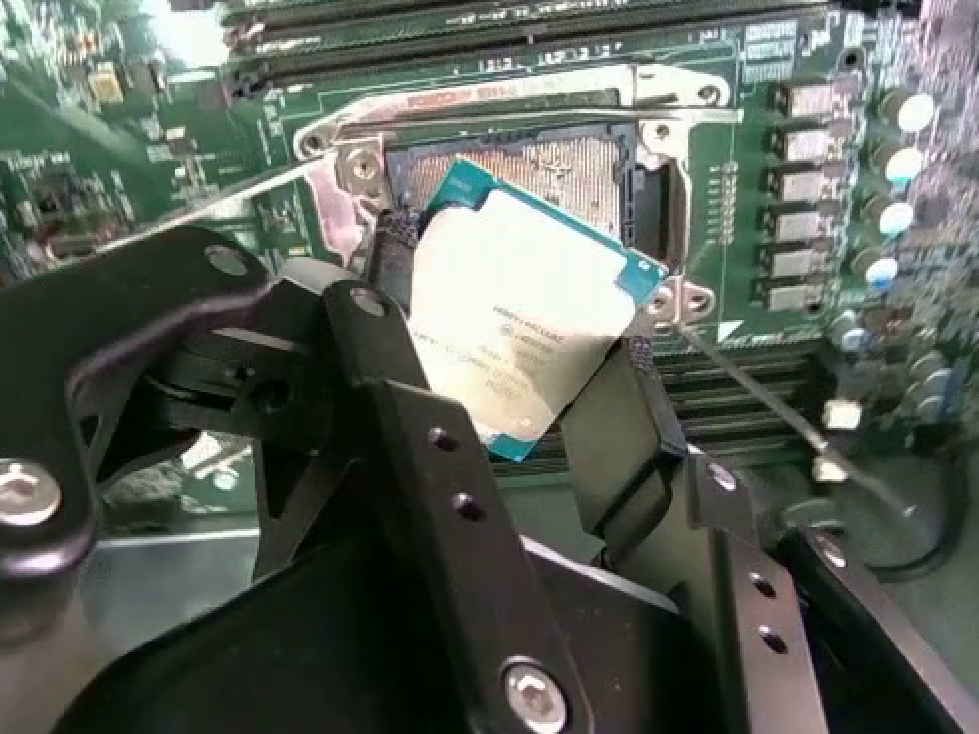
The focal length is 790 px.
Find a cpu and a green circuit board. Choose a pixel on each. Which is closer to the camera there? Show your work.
Cpu: at (530, 299), depth: about 14.7 cm
Green circuit board: at (30, 80), depth: about 18.2 cm
Compare the depths: 14.7 < 18.2
Closer to the camera: cpu
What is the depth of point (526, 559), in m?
0.076
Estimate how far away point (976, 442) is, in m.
0.240
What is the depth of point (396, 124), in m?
0.173
